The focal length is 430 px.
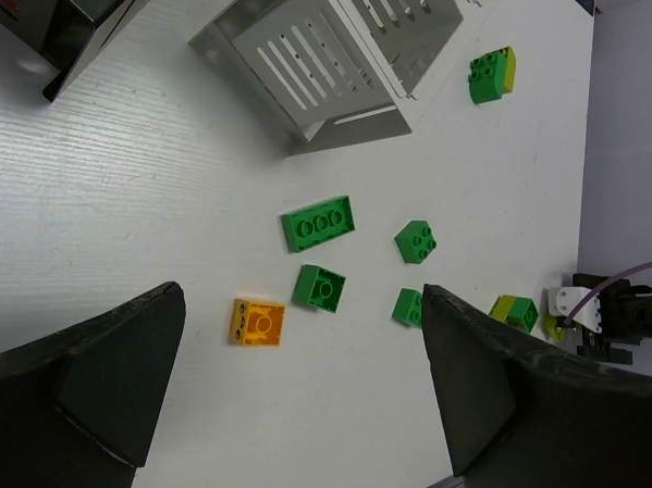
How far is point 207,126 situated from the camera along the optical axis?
0.299 meters

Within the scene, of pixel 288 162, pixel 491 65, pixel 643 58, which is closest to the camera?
pixel 288 162

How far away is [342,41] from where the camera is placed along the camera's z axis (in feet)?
0.726

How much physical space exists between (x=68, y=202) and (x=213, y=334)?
131 mm

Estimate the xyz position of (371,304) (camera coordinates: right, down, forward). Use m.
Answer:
(0.044, 0.058, 0.411)

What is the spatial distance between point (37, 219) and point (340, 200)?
0.220m

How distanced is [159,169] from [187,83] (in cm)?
6.3

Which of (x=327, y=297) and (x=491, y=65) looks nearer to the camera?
(x=327, y=297)

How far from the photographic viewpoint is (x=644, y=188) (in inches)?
27.01

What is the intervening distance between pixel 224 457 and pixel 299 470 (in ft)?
0.261

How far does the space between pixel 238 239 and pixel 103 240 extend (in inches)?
3.66

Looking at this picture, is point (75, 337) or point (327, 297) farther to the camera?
point (327, 297)

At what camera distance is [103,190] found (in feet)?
0.852

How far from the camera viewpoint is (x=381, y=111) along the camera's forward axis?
0.963ft

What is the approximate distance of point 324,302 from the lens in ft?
1.163

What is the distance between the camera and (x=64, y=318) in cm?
25.0

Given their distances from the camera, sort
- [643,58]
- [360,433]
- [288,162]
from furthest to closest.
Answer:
[643,58], [360,433], [288,162]

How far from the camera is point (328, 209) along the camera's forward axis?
1.182ft

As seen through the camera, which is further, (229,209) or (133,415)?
(229,209)

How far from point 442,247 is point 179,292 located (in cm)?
37.6

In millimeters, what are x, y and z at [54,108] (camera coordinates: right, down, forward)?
(-157, -79, 241)

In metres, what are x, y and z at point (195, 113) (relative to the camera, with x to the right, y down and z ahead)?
(-0.090, -0.090, 0.293)

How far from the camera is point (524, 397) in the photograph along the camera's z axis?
7.6 centimetres
